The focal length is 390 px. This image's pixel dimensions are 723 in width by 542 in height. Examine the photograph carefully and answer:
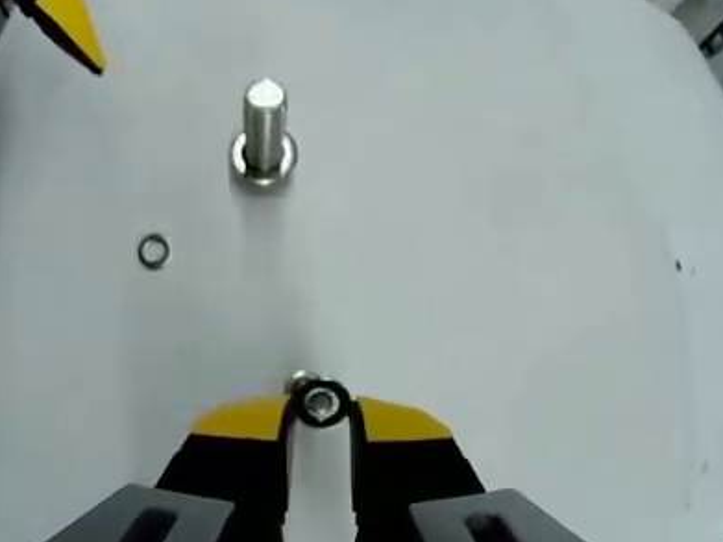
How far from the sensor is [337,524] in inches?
6.85

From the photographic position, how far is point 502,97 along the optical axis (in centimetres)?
27.3

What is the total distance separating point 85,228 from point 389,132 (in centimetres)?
19.2

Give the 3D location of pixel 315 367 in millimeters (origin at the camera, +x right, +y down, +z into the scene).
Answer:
(-22, 48, 192)

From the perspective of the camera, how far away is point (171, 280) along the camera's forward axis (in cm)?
18.3

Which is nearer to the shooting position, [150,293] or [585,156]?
[150,293]

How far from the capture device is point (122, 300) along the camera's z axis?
6.86 inches

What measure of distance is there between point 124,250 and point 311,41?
7.49 inches

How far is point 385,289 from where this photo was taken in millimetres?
211

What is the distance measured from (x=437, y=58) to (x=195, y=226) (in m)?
0.218

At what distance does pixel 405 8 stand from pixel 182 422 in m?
0.341

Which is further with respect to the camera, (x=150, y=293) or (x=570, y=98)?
(x=570, y=98)

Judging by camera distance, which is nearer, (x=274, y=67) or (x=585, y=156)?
(x=274, y=67)

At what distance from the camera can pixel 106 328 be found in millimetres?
169

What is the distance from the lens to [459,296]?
0.723ft

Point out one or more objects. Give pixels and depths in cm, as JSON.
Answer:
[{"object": "small washer", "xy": [320, 402], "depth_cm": 13.2}]

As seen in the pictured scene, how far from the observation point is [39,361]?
0.153m

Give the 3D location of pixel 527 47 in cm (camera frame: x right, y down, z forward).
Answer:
(16.6, -20.3, 30.3)
